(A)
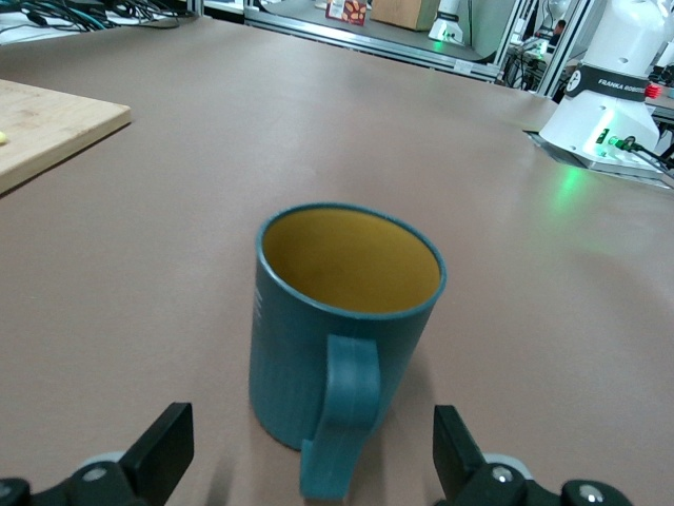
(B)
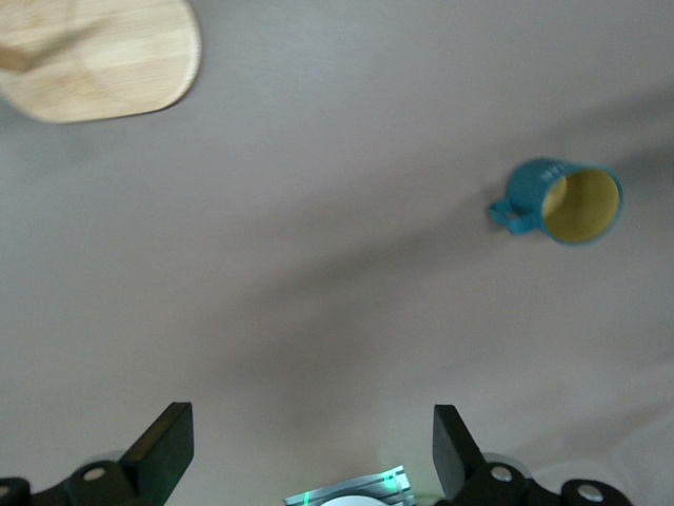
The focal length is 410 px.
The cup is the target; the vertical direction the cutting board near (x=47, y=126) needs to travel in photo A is down.
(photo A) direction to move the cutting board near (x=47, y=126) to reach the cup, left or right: right
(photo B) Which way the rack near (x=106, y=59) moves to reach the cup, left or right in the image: right.
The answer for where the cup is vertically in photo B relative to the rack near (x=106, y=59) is down.
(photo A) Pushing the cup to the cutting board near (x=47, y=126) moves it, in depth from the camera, farther
